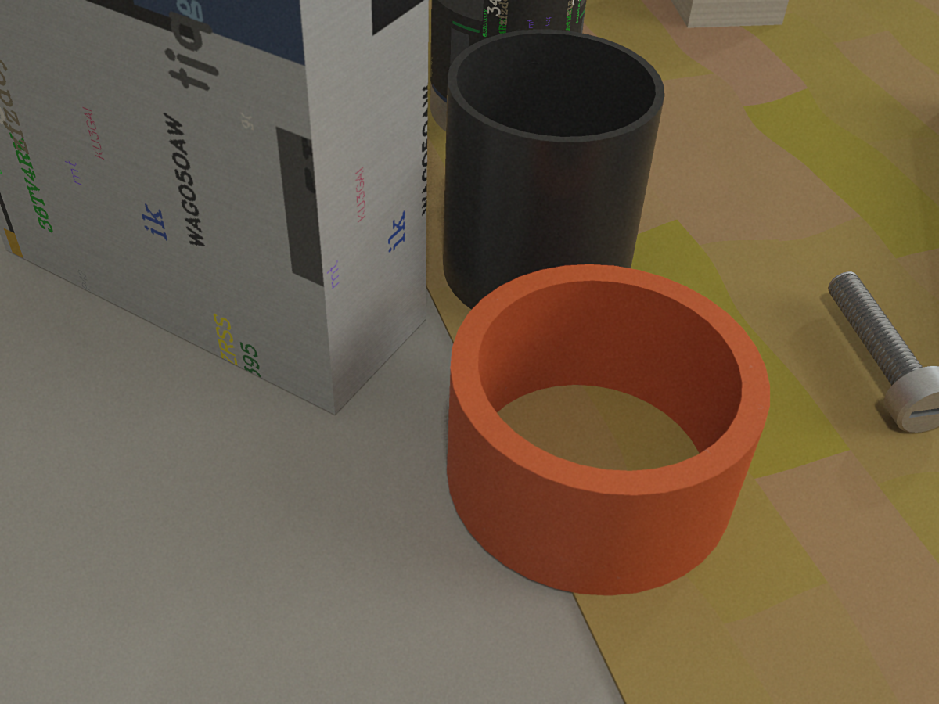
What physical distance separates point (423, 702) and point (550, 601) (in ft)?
0.156

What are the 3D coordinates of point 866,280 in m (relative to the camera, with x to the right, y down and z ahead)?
(0.156, -0.028, 0.399)

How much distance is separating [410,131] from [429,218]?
10.9 centimetres

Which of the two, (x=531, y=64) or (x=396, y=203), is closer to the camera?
(x=396, y=203)

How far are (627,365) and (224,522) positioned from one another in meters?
0.140

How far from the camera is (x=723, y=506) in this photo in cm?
28.5

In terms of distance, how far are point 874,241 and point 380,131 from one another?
230 millimetres

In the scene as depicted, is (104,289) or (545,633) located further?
(104,289)

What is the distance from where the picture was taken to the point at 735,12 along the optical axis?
0.540 m

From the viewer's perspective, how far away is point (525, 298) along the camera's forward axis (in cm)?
31.4

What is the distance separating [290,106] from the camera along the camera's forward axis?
0.855 feet

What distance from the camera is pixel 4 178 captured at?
0.361 metres

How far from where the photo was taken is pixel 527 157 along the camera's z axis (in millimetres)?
320

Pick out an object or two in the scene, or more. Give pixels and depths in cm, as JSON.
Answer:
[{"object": "bolt", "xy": [890, 356], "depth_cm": 34.8}]

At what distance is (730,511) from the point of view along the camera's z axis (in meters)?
0.299

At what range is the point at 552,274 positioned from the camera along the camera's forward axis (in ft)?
1.050

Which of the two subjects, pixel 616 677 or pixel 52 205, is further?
pixel 52 205

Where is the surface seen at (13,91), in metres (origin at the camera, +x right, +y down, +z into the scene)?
(-0.146, -0.083, 0.324)
